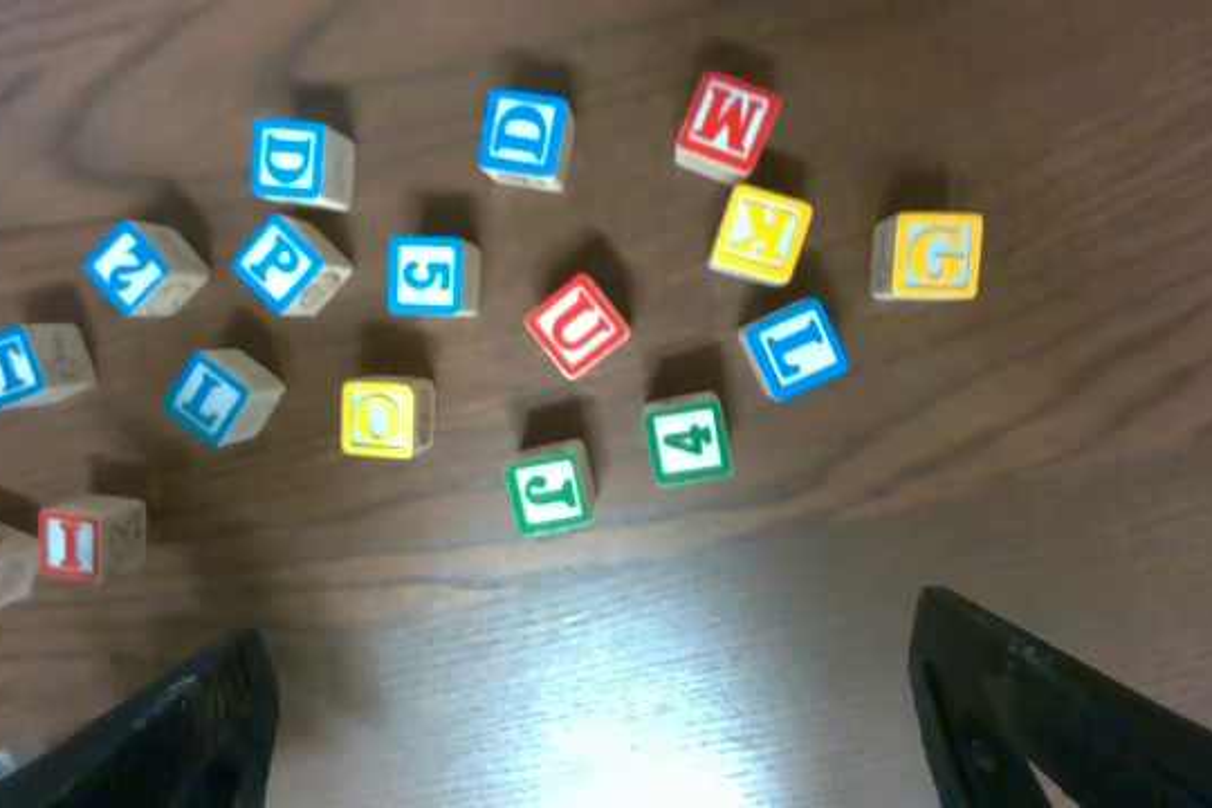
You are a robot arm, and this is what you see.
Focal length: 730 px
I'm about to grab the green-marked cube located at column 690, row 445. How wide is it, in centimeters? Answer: That'd be about 3.0 centimeters.
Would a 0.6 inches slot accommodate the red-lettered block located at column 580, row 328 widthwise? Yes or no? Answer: No
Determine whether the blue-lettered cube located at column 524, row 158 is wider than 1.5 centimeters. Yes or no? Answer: Yes
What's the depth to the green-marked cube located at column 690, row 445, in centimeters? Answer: The green-marked cube located at column 690, row 445 sits about 28.2 centimeters away.
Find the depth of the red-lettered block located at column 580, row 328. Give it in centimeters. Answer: Estimated at 28.3 centimeters.
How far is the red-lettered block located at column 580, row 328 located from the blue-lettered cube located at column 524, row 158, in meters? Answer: Around 0.069 meters.
